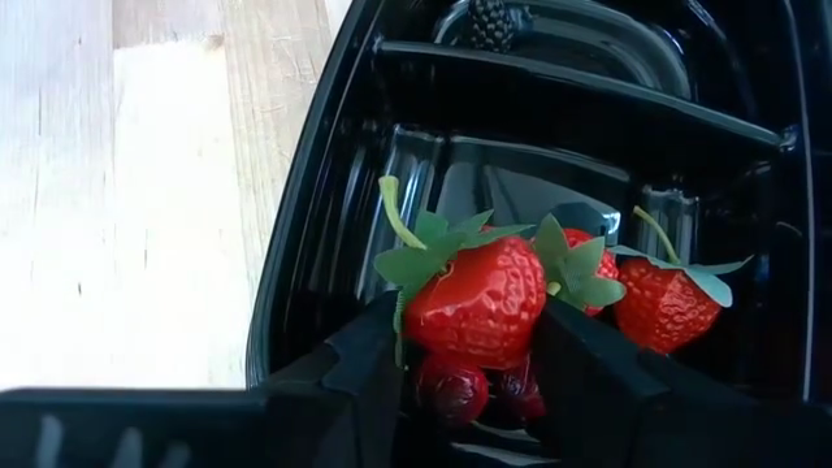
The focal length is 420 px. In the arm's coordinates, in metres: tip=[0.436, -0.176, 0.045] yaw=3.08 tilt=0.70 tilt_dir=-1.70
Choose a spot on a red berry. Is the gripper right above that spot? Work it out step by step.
Red berry: at (666, 311)
Where the gripper would land: (458, 311)
Error right in the image ≈ 0.067 m
Error up in the image ≈ 0.003 m
Image right, in the arm's axes = (cos(yaw), sin(yaw)) = (cos(3.08), sin(3.08)) = (-0.998, 0.062)
Image up, in the arm's axes = (-sin(yaw), cos(yaw)) = (-0.062, -0.998)
Move = error right · image right + error up · image up = 0.067 · (-0.998, 0.062) + 0.003 · (-0.062, -0.998) = (-0.067, 0.001) m
New position = tip + move = (0.436, -0.176) + (-0.067, 0.001) = (0.369, -0.175) m
Length of the move = √((-0.067)² + 0.001²) = 0.067 m
Lined up (within 0.02 m)? 0.067 ≥ 0.02, so no
